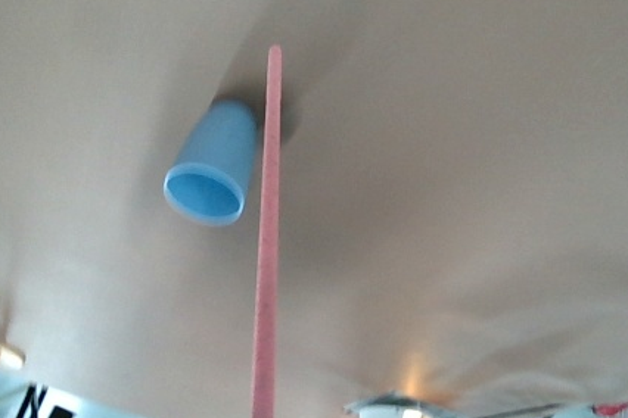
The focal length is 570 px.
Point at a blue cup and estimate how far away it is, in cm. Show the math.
Position in the image: (218, 168)
Edges: (198, 221), (224, 100)
Span in pixels = sqrt((224 - 198)^2 + (221 - 100)^2) = 124 px
True span ≈ 12.6 cm
Distance = focal length * true span / span in pixels = 570 * 12.6 / 124 = 57.9 cm
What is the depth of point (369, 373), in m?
1.076
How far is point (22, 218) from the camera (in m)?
0.847
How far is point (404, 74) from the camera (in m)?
0.514
